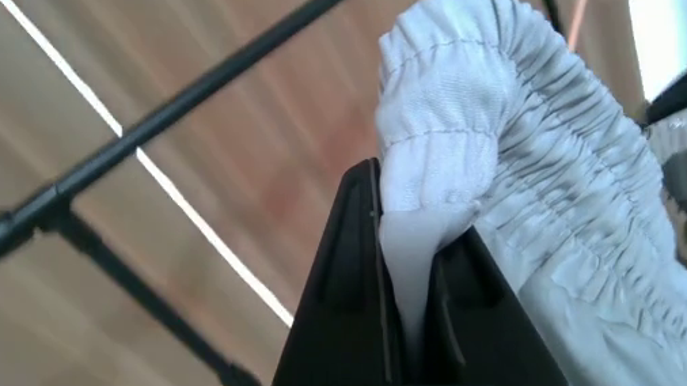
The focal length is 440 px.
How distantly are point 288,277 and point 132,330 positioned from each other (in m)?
0.277

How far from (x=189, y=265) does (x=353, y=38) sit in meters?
0.505

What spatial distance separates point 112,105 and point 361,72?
1.424ft

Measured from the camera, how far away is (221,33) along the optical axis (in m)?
0.713

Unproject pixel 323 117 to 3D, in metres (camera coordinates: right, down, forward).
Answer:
(-0.036, -0.141, 0.825)

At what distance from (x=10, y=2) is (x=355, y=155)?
1.870 feet

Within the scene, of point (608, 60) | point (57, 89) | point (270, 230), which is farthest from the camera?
point (608, 60)

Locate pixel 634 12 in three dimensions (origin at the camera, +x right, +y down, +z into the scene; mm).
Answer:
(866, -536, 1267)

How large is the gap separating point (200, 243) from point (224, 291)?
102 mm

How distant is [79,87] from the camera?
630mm

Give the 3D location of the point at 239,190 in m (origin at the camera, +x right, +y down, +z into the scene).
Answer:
(-0.180, -0.004, 0.773)

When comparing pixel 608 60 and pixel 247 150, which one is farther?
pixel 608 60

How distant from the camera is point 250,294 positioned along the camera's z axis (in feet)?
2.686

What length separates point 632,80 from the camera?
134.7cm

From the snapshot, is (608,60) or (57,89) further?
(608,60)

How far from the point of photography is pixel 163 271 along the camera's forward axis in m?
0.740

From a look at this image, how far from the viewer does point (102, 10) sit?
0.630m

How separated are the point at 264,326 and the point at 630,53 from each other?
4.349 ft

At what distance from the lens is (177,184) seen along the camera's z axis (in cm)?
71.9

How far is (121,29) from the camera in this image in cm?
64.6

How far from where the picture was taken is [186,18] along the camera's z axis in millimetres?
683

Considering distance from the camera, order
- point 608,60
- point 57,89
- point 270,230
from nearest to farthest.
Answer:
point 57,89 < point 270,230 < point 608,60
